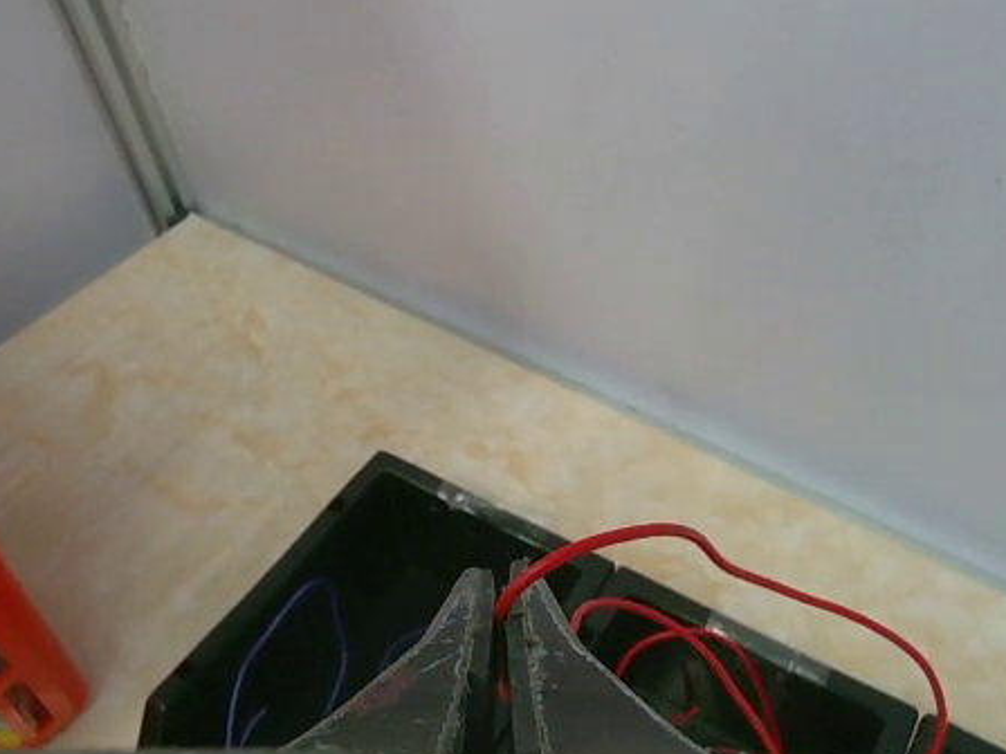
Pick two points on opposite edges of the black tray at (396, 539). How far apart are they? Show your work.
Actual size ≈ 15.7 cm
Edges: (140, 740), (473, 496)
Size in pixels = √((473 − 140)² + (740 − 496)²) = 413 px
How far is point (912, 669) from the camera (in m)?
0.400
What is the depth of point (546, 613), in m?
0.120
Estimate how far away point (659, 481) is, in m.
0.476
